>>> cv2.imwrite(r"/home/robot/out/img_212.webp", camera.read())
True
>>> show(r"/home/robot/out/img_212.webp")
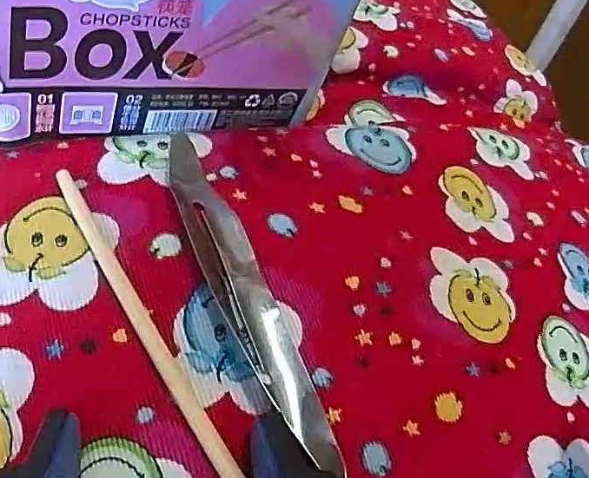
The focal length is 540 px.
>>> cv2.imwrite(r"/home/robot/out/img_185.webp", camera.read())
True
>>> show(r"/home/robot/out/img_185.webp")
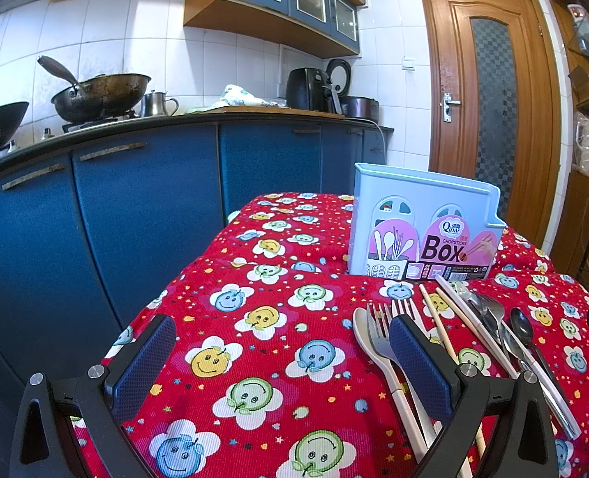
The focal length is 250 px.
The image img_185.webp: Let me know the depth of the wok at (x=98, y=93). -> Approximately 42.4 cm.
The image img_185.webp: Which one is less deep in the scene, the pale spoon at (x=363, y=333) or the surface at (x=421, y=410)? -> The surface at (x=421, y=410).
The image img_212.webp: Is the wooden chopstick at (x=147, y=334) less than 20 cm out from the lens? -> Yes.
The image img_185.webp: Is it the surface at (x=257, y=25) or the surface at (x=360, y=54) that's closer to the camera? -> The surface at (x=257, y=25).
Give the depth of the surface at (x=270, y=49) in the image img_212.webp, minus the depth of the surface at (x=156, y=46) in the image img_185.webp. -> -55.9 cm.
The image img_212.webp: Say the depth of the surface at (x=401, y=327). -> Approximately 15.9 cm.
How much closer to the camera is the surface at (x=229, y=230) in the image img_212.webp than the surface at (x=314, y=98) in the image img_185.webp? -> 97.1 cm.
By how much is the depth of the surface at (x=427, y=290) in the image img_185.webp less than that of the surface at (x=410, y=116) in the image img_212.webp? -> 3.5 cm.
